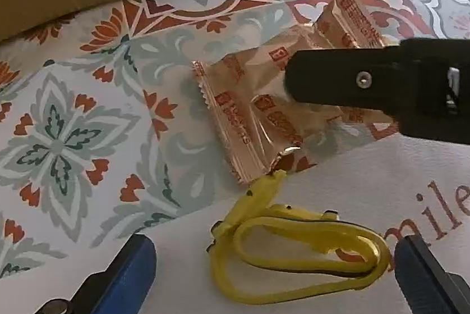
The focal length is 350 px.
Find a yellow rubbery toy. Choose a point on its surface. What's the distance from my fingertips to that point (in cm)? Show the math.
Where the fingertips would meet: pixel (274, 236), depth ≈ 13.1 cm
Yellow rubbery toy: pixel (327, 235), depth ≈ 11.5 cm
Forward = object depth - fingertip depth = 11.5 - 13.1 = -1.6 cm
Right of the fingertips ≈ 1.8 cm
Down from the fingertips ≈ -0.4 cm
Total distance = sqrt(forward^2 + right^2 + down^2) = sqrt((-1.6)^2 + 1.8^2 + (-0.4)^2) = 2.4 cm
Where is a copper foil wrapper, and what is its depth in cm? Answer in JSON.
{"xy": [261, 126], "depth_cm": 13.2}
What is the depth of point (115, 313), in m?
0.079
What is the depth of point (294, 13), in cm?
19.1
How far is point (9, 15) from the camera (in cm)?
13.7
